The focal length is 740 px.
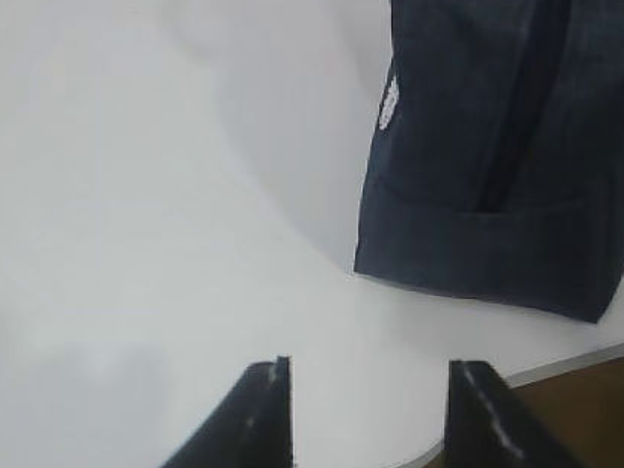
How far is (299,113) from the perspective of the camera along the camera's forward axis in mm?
456

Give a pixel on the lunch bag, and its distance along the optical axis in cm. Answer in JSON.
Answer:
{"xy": [552, 95], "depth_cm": 24.6}

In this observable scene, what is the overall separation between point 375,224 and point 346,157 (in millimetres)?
98

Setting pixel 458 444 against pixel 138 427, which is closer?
pixel 458 444

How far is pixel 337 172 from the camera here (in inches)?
16.85

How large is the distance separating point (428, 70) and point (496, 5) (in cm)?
3.1

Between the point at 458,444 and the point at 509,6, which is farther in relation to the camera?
the point at 509,6

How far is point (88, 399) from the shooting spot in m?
0.36

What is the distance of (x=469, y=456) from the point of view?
98mm

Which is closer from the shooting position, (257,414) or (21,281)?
(257,414)

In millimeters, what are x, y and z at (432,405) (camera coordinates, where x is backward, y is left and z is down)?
(-344, -56, 80)

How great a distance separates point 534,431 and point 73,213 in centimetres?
37.0

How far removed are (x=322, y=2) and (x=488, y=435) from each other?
46.4cm

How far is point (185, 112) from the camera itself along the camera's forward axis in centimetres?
46.3

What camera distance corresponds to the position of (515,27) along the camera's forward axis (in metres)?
0.23

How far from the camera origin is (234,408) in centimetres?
10.0

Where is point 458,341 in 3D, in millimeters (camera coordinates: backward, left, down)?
(-361, -72, 53)

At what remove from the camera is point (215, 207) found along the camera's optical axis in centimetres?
42.0
